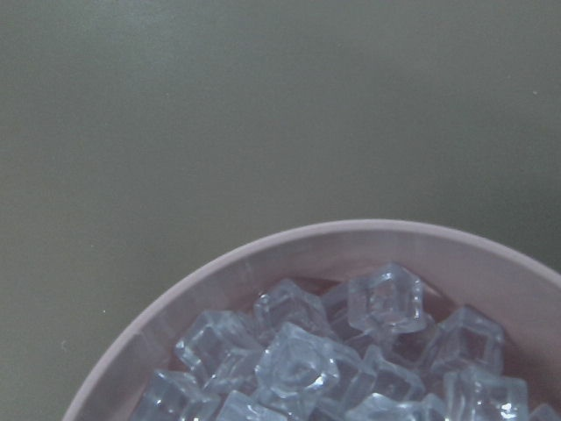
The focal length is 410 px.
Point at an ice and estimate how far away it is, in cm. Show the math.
Location: (172, 398)
Opposite edges: (143, 395), (216, 395)
Span in the image = 216 - 143 = 73 px
Actual span ≈ 2.7 cm
Depth = focal length * actual span / span in the image = 410 * 2.7 / 73 = 15.2 cm
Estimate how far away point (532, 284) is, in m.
0.149
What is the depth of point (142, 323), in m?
0.184
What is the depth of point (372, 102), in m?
0.244
